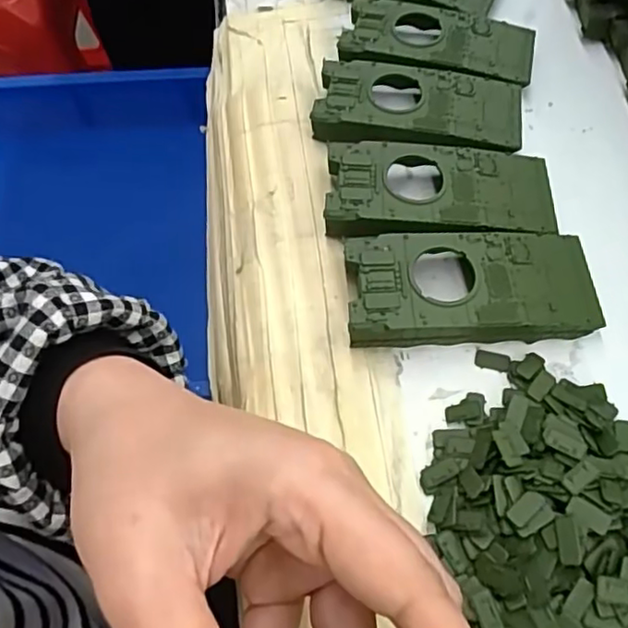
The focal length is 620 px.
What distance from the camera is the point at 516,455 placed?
223mm

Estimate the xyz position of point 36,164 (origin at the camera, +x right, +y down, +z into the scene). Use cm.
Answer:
(-31.7, -17.3, 72.0)

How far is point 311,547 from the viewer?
164mm

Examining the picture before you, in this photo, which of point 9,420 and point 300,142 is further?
point 300,142

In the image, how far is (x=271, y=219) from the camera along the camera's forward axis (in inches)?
11.37

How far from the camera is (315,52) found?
348 mm

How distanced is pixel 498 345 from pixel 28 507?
0.611 ft

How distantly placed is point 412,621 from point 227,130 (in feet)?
0.828

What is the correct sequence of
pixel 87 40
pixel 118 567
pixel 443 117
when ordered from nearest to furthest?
pixel 118 567
pixel 443 117
pixel 87 40

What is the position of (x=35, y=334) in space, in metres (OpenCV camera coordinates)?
(-0.094, 0.006, 0.219)

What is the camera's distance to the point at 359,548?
15.7 centimetres

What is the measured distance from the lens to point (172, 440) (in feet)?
0.589

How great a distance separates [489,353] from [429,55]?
0.550 feet

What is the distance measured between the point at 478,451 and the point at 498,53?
0.699 ft

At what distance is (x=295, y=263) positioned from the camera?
10.91 inches

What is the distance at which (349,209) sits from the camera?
0.877ft

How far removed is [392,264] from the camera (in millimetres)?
253

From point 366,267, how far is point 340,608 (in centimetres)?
12.5

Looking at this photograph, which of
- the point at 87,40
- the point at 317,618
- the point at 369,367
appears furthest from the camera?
the point at 87,40

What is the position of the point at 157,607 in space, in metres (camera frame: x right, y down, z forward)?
(-0.037, 0.070, 0.159)

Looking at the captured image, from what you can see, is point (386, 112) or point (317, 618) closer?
point (317, 618)

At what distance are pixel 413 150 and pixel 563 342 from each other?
0.110m

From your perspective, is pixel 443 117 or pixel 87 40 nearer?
pixel 443 117
